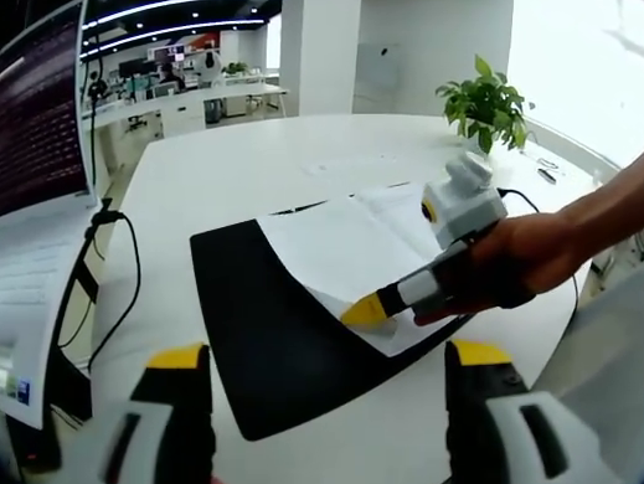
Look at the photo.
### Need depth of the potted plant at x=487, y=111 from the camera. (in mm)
About 717 millimetres.

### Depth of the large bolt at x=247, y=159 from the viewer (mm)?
I can't tell, because I don't see any large bolt.

